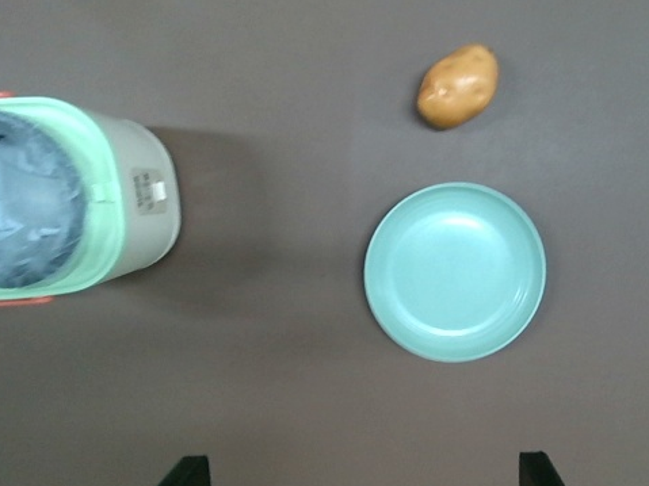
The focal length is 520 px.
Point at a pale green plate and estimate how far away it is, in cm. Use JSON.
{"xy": [454, 272], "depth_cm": 59.1}
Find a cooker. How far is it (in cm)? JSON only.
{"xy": [45, 202], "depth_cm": 40.5}
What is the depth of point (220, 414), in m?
0.624
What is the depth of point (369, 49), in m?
0.561
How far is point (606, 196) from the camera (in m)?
0.586
